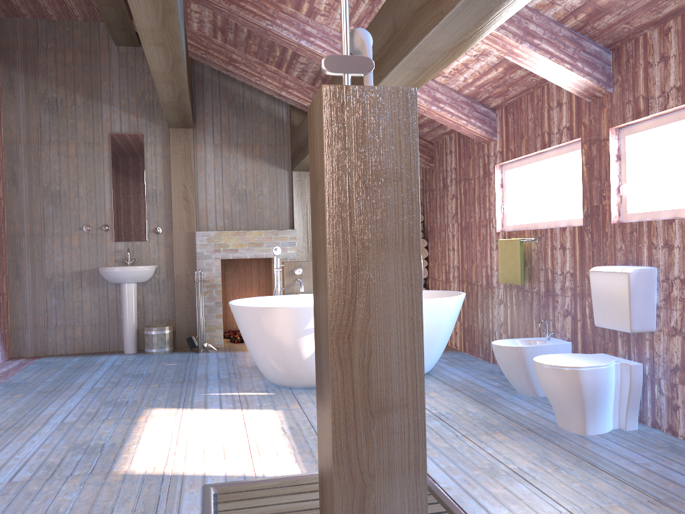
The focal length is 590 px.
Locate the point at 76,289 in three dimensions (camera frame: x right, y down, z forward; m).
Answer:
(-2.91, 0.35, 6.49)

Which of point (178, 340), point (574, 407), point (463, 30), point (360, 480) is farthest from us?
point (178, 340)

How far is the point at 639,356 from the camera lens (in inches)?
135

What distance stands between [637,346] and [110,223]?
5.37 metres

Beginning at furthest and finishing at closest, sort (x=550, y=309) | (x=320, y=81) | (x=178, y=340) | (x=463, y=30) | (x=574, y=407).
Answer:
(x=178, y=340) → (x=320, y=81) → (x=550, y=309) → (x=574, y=407) → (x=463, y=30)

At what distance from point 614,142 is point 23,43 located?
5.99 metres

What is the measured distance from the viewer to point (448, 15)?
239cm

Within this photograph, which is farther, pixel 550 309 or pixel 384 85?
pixel 550 309

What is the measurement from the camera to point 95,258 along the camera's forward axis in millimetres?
6529

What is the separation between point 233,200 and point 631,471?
16.9 feet

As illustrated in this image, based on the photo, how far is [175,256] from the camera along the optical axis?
6.62m

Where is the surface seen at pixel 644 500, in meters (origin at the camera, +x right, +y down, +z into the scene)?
(1.23, 0.99, 2.41)

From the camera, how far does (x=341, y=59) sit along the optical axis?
5.94 ft

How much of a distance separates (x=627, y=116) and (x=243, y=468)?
2.89 m

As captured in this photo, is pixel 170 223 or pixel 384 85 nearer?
pixel 384 85

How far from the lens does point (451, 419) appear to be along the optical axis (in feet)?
11.9

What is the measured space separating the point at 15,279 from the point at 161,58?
11.4 feet

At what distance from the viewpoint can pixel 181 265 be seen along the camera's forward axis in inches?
261

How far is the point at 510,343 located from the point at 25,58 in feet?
18.9

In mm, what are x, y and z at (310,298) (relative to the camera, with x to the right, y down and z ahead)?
(-297, 383, 5435)

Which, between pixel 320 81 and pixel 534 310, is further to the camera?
pixel 320 81

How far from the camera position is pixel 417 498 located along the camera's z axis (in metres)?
1.58

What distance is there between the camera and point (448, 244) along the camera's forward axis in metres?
6.25
